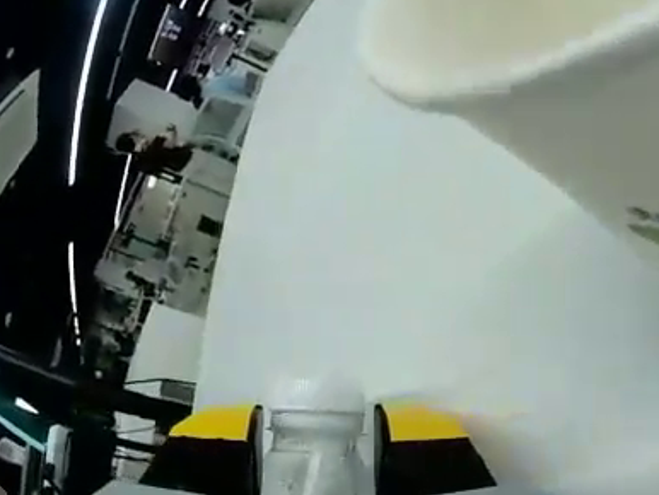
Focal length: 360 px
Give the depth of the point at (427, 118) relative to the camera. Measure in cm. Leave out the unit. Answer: 16.8
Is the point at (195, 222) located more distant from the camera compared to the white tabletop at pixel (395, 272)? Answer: Yes
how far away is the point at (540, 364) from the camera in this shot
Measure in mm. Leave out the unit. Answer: 82
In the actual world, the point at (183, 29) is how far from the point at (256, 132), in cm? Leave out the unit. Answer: 293.0
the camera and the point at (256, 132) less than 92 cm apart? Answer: Yes
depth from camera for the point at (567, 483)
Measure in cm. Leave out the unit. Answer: 5.9
